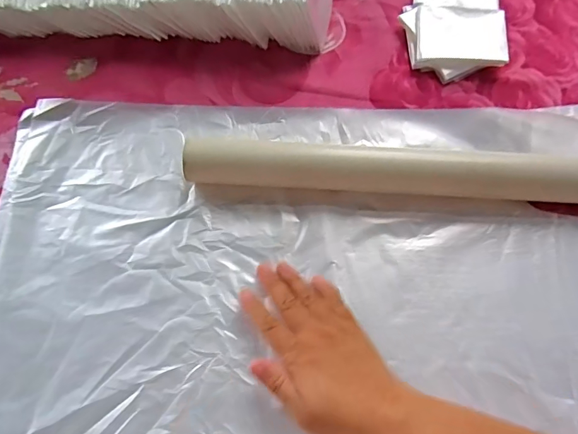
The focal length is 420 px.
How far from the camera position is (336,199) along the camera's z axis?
387 millimetres

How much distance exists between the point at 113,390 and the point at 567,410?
35.2 centimetres

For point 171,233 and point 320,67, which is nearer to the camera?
point 171,233

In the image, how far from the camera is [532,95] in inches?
16.72

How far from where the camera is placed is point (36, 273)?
1.173 ft

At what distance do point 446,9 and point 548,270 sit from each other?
0.266m

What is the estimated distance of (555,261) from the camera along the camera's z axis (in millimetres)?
362

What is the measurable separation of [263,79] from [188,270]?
8.16 inches

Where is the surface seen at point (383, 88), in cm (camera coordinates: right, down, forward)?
(9.1, -12.4, 42.7)

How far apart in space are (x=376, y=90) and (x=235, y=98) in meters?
0.139

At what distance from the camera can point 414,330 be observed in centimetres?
34.5

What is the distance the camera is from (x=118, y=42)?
451 millimetres

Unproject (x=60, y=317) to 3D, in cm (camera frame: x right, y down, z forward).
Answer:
(-19.3, 8.5, 34.2)

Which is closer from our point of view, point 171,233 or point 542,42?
point 171,233

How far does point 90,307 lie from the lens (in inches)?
13.68

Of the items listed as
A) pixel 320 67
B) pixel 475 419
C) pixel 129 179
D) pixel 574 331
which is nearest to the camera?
pixel 475 419

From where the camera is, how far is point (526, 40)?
45.0cm

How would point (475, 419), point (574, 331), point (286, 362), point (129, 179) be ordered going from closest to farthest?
point (475, 419) → point (286, 362) → point (574, 331) → point (129, 179)

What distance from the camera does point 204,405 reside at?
32.3 centimetres

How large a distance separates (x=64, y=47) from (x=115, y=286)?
0.268 m

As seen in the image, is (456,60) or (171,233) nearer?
(171,233)

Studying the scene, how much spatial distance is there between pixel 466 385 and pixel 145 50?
17.10 inches

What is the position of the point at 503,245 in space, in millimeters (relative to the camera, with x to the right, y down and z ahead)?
(182, 26, 372)
